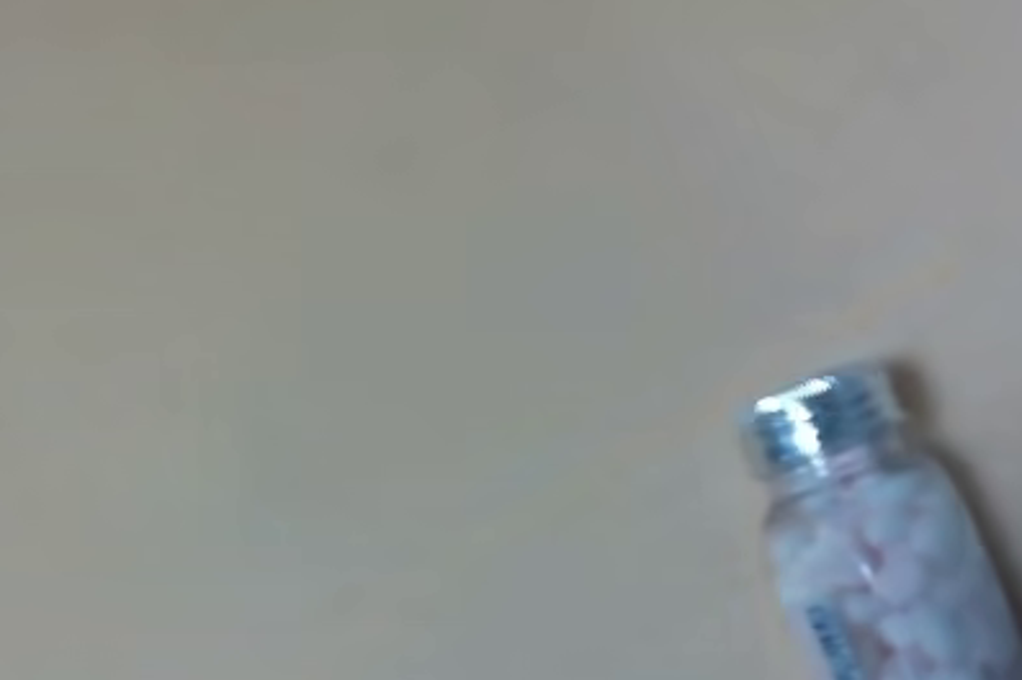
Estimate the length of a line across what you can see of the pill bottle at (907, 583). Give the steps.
Actual size ≈ 4.0 cm
Edges: (793, 635), (988, 548)
Size in pixels = √((988 − 793)² + (635 − 548)²) = 214 px
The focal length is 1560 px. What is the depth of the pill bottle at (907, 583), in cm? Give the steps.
Distance = focal length × actual size / size in pixels = 1560 × 4.0 / 214 = 29.2 cm
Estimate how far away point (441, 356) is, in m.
0.332
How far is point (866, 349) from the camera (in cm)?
31.2
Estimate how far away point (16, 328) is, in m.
0.353
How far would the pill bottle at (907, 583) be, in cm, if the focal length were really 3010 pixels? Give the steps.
Distance = focal length × actual size / size in pixels = 3010 × 4.0 / 214 = 56.3 cm
